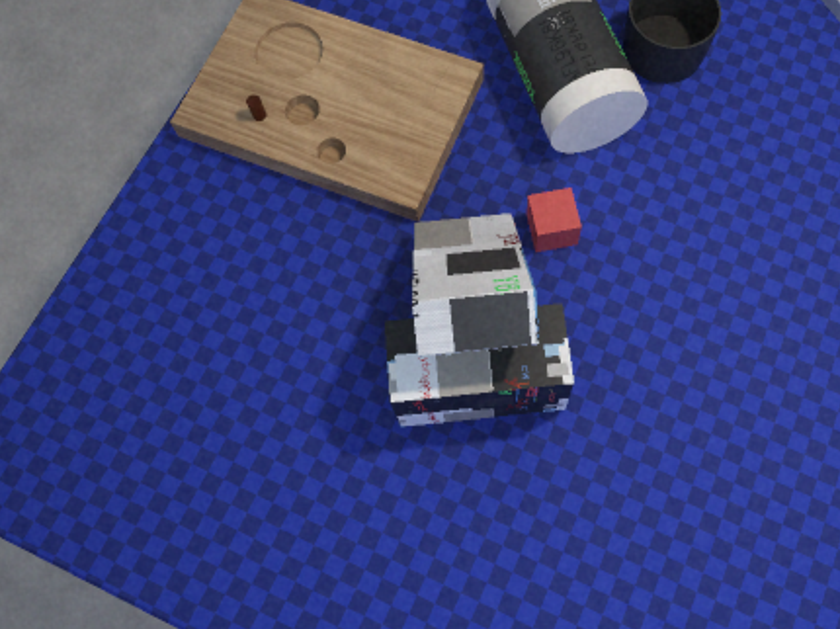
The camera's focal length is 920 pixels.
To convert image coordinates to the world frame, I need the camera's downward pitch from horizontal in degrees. ~71°
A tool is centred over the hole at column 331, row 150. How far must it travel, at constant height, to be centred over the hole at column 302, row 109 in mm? ~32 millimeters
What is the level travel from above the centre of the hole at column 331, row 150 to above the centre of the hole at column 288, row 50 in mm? ~73 millimeters
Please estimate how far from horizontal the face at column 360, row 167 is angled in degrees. ~0°
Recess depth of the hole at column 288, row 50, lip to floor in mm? ~5 millimeters
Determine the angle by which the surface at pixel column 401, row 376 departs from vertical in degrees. ~90°
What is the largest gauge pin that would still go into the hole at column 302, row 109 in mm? ~20 millimeters
